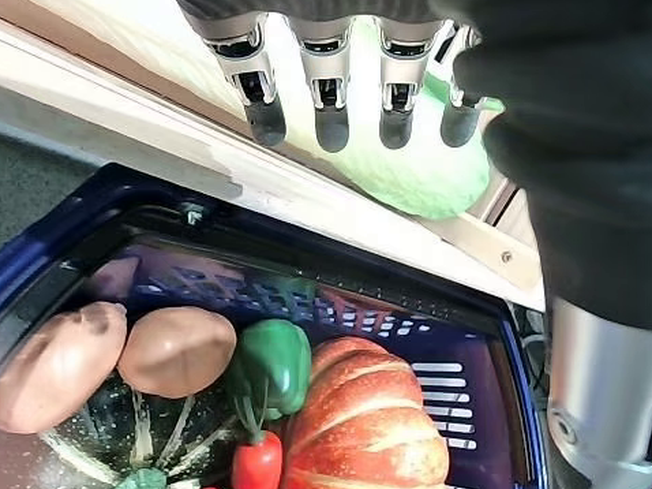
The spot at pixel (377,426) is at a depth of 35.4 cm.
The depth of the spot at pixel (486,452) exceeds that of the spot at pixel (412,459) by 7.0 cm.
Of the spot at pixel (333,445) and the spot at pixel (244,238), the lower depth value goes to the spot at pixel (244,238).
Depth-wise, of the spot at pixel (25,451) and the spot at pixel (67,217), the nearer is the spot at pixel (67,217).
